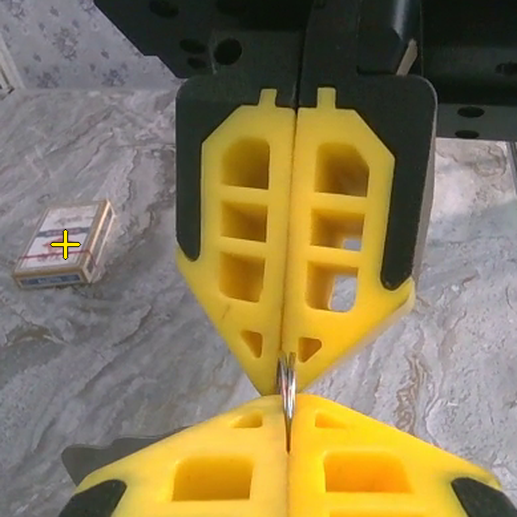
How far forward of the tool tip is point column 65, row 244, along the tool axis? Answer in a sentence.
The approach-axis offset between the TCP and point column 65, row 244 is 30.6 centimeters.

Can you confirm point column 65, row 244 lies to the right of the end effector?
Nope.

